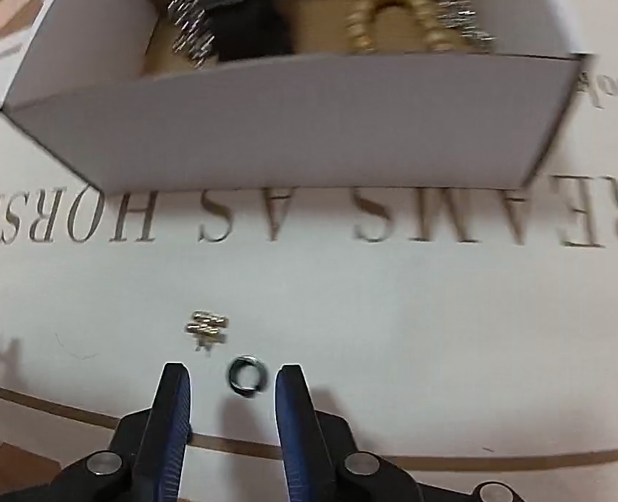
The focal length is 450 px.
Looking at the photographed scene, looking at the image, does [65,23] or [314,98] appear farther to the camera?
[65,23]

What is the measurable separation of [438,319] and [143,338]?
10.7 cm

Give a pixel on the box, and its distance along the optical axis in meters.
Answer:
[293, 135], 0.133 meters

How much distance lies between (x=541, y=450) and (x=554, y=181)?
96 millimetres

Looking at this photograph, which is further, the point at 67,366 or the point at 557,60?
the point at 67,366

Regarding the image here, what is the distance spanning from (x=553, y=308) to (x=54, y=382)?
0.19 metres

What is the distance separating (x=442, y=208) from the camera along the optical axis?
156 millimetres

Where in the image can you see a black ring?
[248,370]

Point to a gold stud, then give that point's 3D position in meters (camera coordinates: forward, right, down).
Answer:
(206, 327), at (0.155, -0.036, 0.027)

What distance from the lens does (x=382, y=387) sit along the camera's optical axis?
139mm

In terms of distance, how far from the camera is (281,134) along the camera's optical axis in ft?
0.44

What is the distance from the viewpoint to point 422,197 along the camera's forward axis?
0.16m

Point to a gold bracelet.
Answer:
(391, 22)

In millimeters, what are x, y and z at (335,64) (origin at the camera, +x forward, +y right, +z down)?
(101, 8, -45)

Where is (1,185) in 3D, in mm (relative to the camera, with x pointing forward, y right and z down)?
(201, -166, -38)

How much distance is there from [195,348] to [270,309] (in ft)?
0.10

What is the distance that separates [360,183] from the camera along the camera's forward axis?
16.1 centimetres

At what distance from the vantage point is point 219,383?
0.485ft

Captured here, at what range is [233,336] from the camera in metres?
0.15

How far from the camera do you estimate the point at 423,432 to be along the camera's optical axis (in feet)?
0.43
